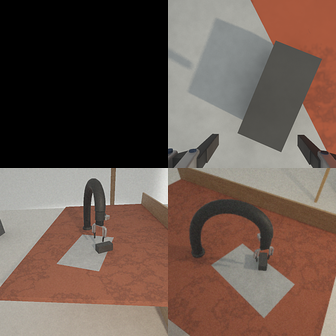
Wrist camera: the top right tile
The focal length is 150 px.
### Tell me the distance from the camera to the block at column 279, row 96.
16.7 cm

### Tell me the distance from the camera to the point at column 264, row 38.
21.7 cm

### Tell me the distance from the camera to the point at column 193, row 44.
22.6 cm

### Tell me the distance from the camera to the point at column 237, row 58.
22.1 cm

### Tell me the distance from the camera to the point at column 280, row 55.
16.5 cm

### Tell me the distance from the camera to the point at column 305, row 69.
16.4 cm

